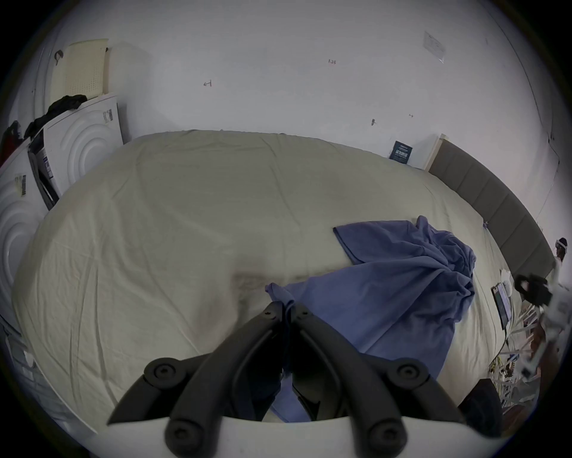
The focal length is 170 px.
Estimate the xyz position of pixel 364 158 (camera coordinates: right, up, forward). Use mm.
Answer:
(383, 349, 727)

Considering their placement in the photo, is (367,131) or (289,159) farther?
(367,131)

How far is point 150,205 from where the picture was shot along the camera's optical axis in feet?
0.919

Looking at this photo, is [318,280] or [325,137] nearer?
[318,280]

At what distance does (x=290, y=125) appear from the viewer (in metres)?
0.842

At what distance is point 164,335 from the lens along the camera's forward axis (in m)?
0.142

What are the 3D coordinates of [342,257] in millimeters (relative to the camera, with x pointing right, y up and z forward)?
(92, -46, 267)

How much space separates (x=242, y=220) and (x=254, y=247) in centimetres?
6.3

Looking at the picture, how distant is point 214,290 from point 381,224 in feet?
1.118

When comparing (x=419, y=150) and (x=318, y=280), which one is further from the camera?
(x=419, y=150)

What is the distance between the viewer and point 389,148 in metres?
0.938

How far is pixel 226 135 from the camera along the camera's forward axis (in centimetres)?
67.7

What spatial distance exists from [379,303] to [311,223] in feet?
0.602

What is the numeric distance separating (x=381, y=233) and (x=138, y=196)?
54.1cm

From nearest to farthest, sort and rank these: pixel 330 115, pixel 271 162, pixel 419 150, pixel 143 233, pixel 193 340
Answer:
pixel 193 340, pixel 143 233, pixel 271 162, pixel 330 115, pixel 419 150

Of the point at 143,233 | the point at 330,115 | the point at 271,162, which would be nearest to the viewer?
the point at 143,233

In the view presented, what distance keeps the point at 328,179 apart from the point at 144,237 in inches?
18.25

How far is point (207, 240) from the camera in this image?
24.9 cm

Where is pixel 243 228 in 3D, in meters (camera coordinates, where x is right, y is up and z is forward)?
(-0.071, 0.002, 0.280)

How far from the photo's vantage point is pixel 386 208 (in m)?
0.408

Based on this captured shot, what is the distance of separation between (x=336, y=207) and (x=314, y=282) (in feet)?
0.667

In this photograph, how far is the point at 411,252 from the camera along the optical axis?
0.932 ft

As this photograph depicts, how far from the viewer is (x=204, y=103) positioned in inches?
27.72
